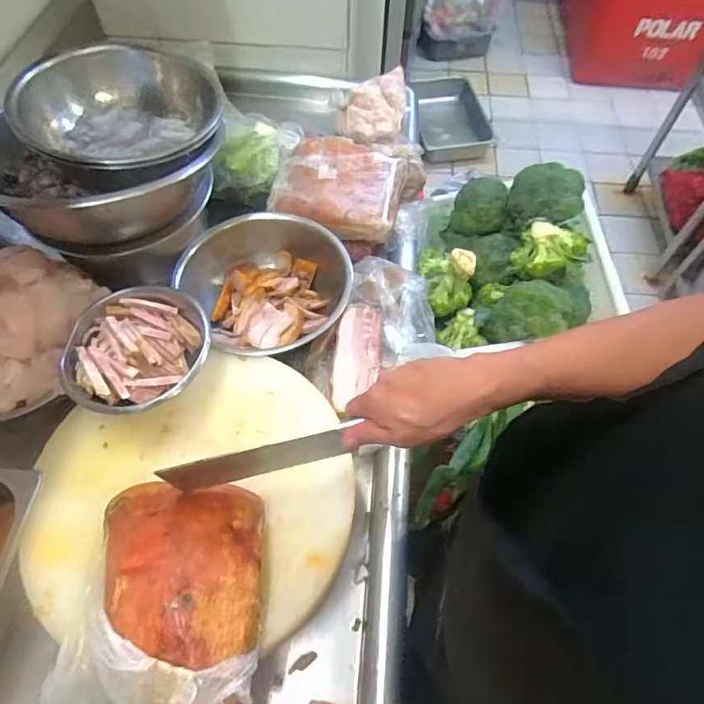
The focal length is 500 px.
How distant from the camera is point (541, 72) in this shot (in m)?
2.46

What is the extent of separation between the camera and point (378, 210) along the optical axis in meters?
0.76

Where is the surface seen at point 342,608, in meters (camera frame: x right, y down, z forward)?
(-0.012, 0.295, 0.578)

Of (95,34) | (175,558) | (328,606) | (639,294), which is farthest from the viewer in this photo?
(639,294)

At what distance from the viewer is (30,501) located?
21.26 inches

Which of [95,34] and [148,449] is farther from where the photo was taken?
[95,34]

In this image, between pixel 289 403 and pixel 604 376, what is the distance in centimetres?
36.1

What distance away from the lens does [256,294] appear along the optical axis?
29.38 inches

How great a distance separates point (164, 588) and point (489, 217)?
2.713 ft

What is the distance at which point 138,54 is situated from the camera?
2.171ft

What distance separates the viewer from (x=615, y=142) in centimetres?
221.6

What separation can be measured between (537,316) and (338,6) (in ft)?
3.21

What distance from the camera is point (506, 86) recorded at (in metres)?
2.44

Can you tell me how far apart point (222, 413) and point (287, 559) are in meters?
0.19

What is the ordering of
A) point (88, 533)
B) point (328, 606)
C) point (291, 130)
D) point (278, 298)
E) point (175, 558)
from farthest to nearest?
point (291, 130) > point (278, 298) > point (328, 606) > point (88, 533) > point (175, 558)

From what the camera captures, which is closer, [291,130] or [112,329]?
[112,329]

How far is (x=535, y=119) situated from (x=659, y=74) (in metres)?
0.61

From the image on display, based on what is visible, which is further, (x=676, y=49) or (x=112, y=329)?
(x=676, y=49)

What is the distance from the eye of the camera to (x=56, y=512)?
1.764 ft

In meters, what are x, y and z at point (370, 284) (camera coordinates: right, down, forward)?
(0.025, -0.096, 0.691)

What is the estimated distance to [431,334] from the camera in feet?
2.31

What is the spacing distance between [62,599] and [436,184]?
199.6 centimetres

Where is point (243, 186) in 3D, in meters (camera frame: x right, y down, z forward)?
(-0.185, -0.282, 0.828)
